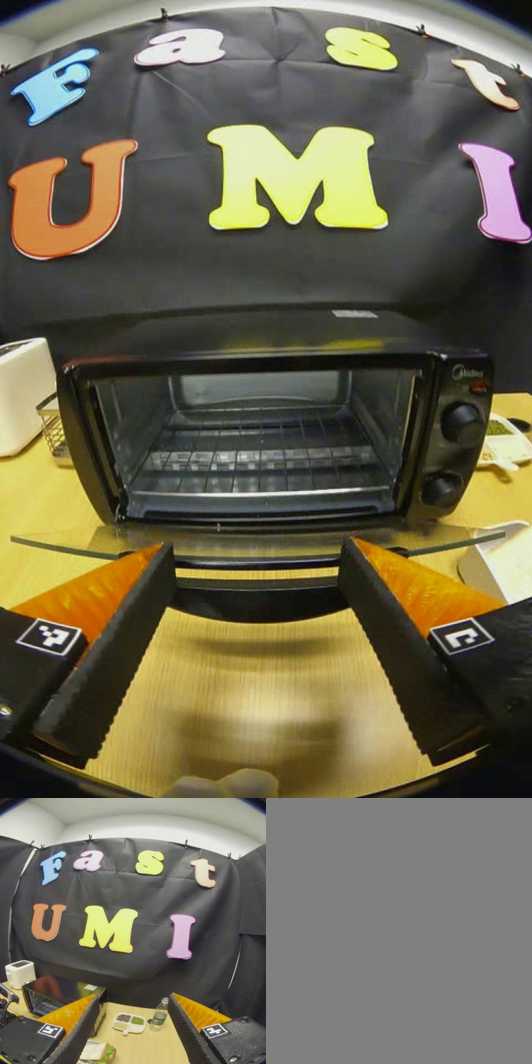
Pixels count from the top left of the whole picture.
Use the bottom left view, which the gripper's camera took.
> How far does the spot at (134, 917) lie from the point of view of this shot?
83 cm, roughly.
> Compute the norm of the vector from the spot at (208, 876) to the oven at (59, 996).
About 115 cm apart.
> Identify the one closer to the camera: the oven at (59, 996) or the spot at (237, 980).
The oven at (59, 996) is nearer.
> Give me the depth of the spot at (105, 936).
84 cm from the camera.
